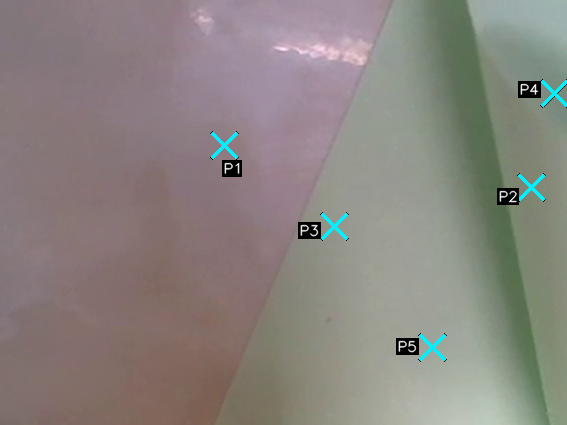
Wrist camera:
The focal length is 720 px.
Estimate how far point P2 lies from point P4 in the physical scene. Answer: Roughly 0.5 inches
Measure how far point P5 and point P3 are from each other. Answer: Roughly 0.9 inches
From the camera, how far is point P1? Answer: Roughly 3.0 inches
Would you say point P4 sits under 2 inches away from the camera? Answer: No
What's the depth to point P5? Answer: Roughly 3.6 inches
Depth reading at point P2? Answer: Roughly 3.3 inches
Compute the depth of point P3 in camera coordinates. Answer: Roughly 3.3 inches
